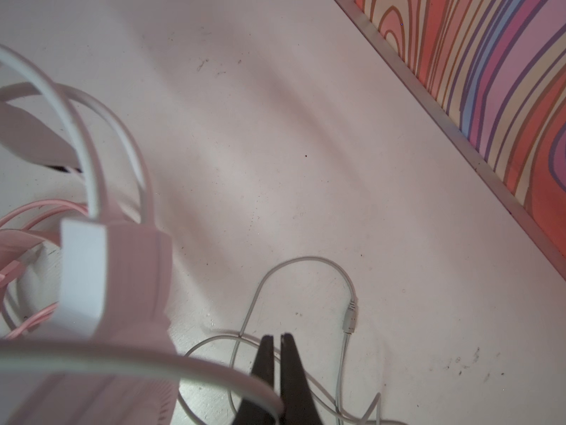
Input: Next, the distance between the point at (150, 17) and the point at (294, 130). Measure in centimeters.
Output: 24.7 cm
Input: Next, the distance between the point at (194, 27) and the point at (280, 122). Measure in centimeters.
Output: 17.4 cm
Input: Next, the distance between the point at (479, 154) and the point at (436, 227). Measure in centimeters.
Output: 13.3 cm
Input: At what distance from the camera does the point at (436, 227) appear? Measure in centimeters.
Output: 32.0 cm
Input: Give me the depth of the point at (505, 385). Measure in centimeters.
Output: 30.4 cm
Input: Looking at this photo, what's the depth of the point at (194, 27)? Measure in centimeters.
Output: 32.6 cm
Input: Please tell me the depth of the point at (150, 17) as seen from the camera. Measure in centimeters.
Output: 32.3 cm
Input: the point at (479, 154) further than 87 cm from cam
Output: no
